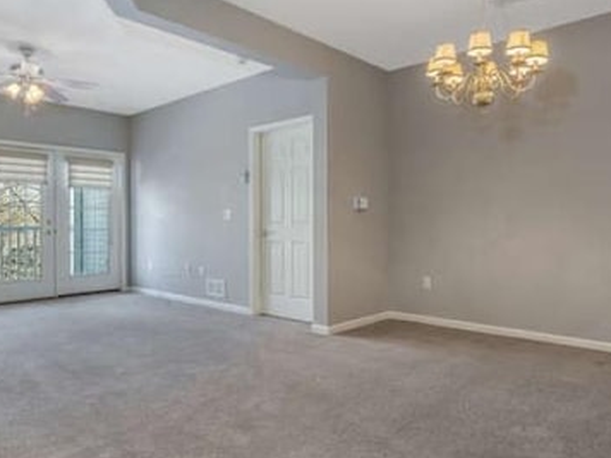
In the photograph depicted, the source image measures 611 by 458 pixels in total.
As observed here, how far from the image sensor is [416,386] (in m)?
3.43

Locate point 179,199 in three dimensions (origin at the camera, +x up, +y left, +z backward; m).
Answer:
(0.40, 1.78, -7.02)

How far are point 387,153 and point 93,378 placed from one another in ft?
12.8

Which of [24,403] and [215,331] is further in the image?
[215,331]

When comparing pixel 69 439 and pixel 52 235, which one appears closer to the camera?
pixel 69 439

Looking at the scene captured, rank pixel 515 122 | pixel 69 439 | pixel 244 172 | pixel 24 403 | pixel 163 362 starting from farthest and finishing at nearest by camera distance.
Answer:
pixel 244 172 → pixel 515 122 → pixel 163 362 → pixel 24 403 → pixel 69 439

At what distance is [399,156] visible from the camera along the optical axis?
229 inches

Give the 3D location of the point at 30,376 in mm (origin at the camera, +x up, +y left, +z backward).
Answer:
(-1056, 1973, -3472)

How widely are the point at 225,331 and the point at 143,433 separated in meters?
2.42

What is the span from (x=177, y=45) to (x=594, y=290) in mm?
4433

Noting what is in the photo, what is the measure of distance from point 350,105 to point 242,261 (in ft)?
7.30

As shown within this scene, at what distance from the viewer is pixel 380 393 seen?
3.28 metres

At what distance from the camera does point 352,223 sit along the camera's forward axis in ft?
17.6

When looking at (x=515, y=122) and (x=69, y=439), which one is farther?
(x=515, y=122)

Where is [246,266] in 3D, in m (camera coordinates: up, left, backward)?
(-0.46, 0.73, -6.09)

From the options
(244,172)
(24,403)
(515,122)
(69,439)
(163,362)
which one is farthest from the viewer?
(244,172)

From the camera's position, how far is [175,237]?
706 cm

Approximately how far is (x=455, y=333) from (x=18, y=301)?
558cm

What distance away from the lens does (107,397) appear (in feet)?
10.1

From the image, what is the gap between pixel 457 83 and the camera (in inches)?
138

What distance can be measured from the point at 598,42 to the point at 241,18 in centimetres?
300

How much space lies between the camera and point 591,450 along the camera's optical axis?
251 centimetres

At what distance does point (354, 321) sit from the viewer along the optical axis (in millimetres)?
5327
